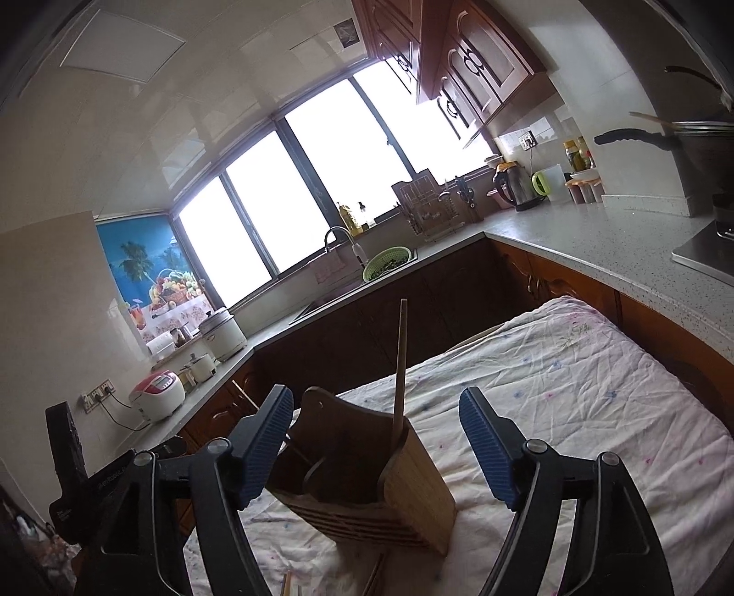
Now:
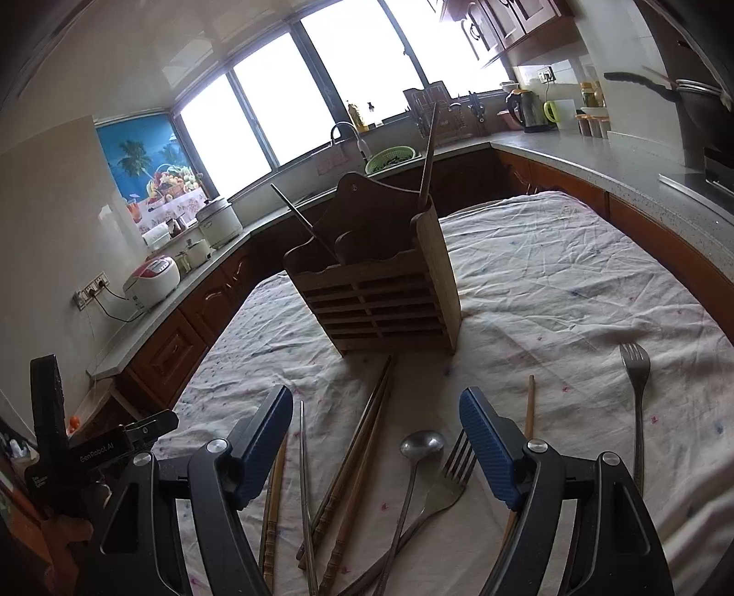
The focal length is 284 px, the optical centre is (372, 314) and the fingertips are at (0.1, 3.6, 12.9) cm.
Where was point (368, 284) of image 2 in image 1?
[346, 517]
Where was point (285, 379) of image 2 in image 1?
[283, 558]
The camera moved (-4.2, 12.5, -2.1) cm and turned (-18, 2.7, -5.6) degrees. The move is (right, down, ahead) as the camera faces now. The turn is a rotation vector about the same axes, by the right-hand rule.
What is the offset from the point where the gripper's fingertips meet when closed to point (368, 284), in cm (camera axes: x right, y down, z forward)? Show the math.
Match in image 1: (346, 517)
Lens distortion: too large to triangulate
Depth ≈ 25.5 cm
Right of the camera = (x − centre x) × depth / focal length = (368 − 372) × 25.5 / 284 = -0.4 cm
Down from the camera = (y − centre y) × depth / focal length = (284 − 314) × 25.5 / 284 = -2.7 cm
From the fingertips = (right, down, depth) − fingertips = (-0.4, -2.7, 25.5) − (0.1, 3.6, 12.9) = (-0.5, -6.3, 12.6) cm
Would closing now pinch that exact spot? no
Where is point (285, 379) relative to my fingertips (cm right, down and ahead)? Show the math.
Match in image 1: (283, 558)
Lens distortion: too large to triangulate
Depth ≈ 34.4 cm
Right of the camera ≈ -11.2 cm
Down from the camera ≈ 8.3 cm
From the fingertips = (right, down, depth) − fingertips = (-11.2, 8.3, 34.4) − (0.1, 3.6, 12.9) = (-11.3, 4.7, 21.5) cm
Would closing now pinch that exact spot? no
